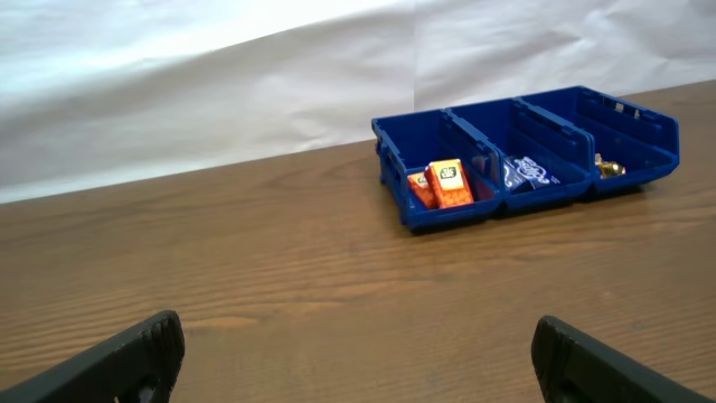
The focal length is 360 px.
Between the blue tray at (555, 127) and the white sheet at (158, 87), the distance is 0.539 m.
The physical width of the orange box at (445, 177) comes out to 0.038 m.
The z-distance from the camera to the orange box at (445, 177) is 0.394 m.
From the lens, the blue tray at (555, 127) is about 0.409 m away.
